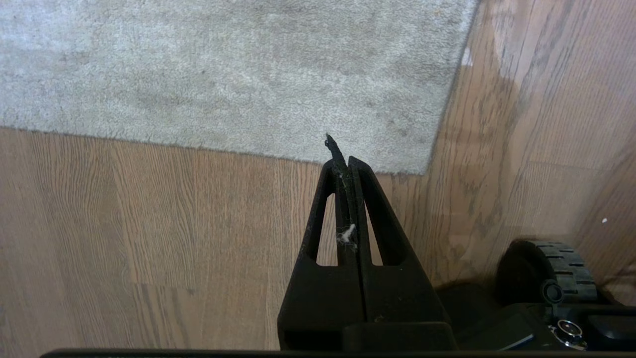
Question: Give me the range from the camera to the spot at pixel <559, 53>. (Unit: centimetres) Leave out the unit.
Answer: 42.7

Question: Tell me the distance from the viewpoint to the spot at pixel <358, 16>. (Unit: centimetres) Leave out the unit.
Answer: 40.6

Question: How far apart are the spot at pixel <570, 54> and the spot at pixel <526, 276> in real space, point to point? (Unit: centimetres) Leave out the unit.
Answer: 31.6

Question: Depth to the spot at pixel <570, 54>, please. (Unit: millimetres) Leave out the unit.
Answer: 428

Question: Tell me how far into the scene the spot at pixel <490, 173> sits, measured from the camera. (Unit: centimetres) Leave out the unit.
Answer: 49.9

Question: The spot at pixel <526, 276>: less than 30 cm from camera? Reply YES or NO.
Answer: NO

